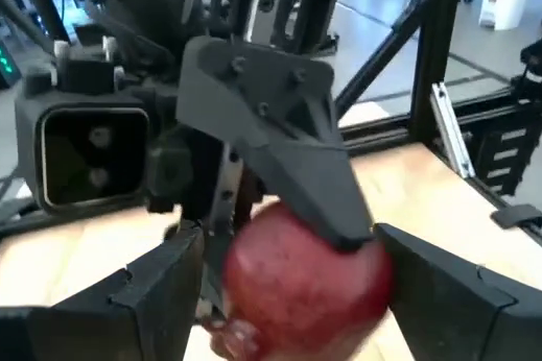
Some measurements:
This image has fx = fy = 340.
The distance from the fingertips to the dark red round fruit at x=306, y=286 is 3 cm.
